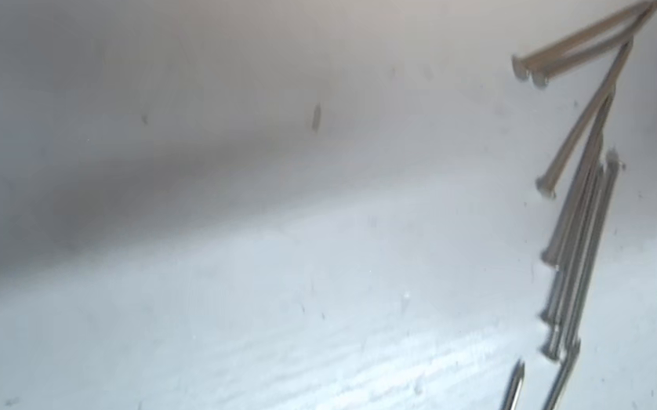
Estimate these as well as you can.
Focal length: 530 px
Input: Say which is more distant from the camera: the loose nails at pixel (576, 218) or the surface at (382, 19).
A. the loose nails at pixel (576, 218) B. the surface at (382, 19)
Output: A
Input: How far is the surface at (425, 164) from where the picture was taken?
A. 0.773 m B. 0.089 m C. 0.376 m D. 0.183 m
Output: D
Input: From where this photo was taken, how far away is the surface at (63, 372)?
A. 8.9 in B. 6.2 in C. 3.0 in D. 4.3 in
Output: B
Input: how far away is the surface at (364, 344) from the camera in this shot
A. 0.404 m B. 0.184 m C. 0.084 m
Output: B
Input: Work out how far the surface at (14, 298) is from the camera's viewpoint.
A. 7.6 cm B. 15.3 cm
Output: B
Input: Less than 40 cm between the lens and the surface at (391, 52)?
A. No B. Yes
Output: B
